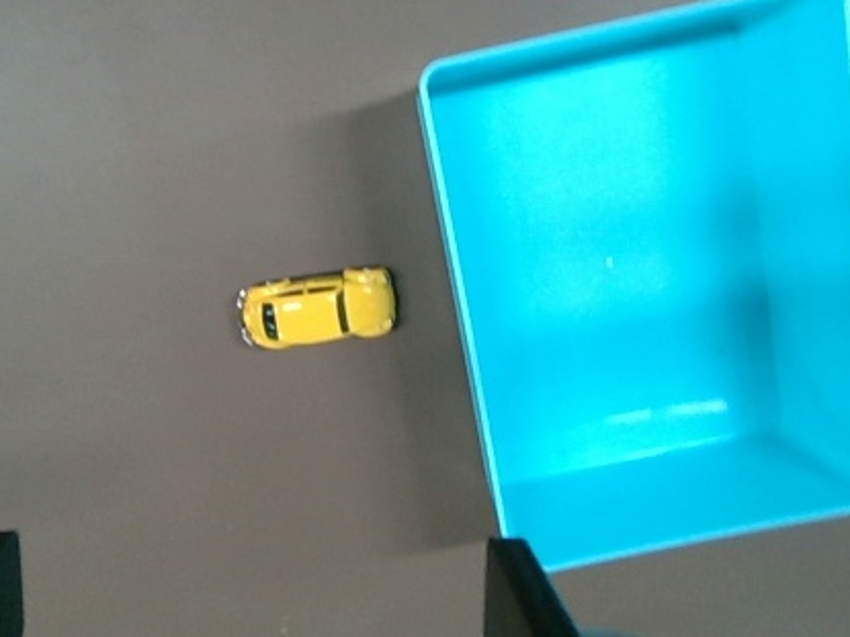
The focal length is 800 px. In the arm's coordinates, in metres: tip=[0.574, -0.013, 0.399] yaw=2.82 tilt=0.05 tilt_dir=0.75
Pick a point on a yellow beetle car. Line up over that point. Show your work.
Yellow beetle car: pixel (314, 310)
Where the gripper would land: (305, 262)
Gap right in the picture: about 0.006 m
Gap up in the picture: about -0.028 m
Picture right, in the arm's axes = (cos(yaw), sin(yaw)) = (cos(2.82), sin(2.82)) = (-0.949, 0.316)
Picture up, in the arm's axes = (-sin(yaw), cos(yaw)) = (-0.316, -0.949)
Move = gap right * picture right + gap up * picture up = 0.006 * (-0.949, 0.316) + (-0.028) * (-0.316, -0.949) = (0.003, 0.028) m
Target = tip + move = (0.574, -0.013) + (0.003, 0.028) = (0.577, 0.015) m
Distance to move = sqrt(0.003^2 + 0.028^2) = 0.028 m
Lined up already (within 0.02 m)? 0.028 >= 0.02, so no
